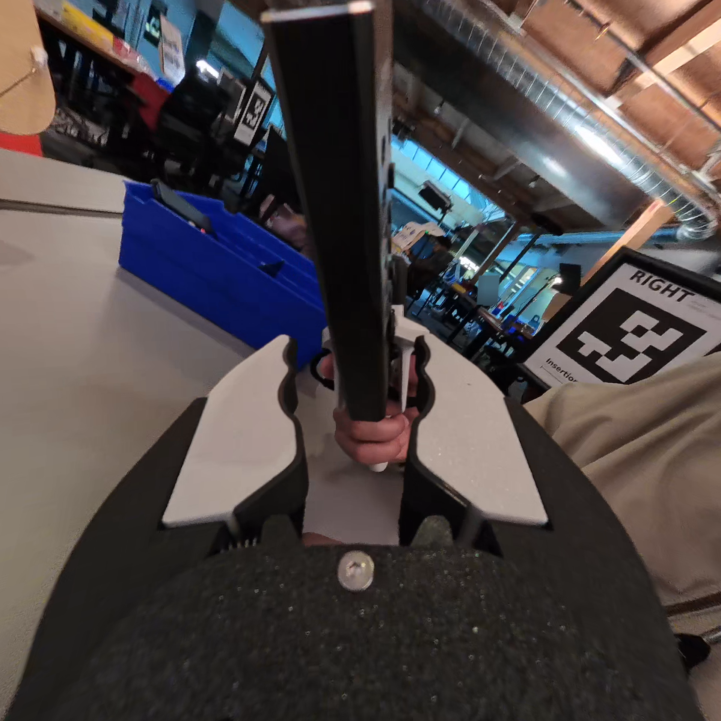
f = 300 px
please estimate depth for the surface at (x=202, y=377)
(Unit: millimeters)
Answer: About 316 mm.
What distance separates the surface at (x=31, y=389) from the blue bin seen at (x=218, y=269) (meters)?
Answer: About 0.212 m.
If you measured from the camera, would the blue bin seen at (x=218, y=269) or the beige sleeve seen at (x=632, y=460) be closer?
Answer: The beige sleeve.
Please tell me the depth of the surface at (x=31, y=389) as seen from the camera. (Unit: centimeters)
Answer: About 21.2 cm.
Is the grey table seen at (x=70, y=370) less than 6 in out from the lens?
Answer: No.
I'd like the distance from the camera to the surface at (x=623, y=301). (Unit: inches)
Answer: About 22.4 in.
